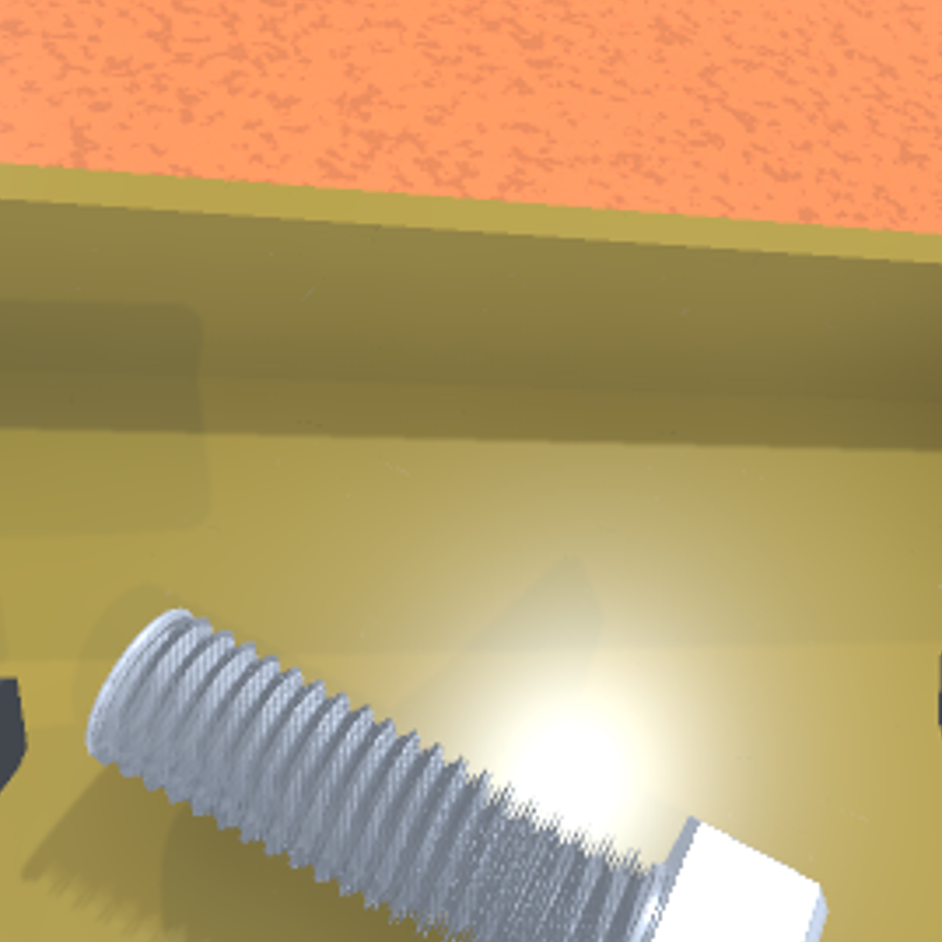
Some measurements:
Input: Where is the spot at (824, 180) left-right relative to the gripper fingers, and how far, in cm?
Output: 6.3 cm to the right.
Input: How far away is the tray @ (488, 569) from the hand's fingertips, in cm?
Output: 7.8 cm.
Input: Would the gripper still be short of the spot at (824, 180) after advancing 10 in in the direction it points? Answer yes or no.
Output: No.
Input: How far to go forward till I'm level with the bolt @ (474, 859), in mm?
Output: 17 mm.
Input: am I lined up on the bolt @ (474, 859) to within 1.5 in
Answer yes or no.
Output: Yes.
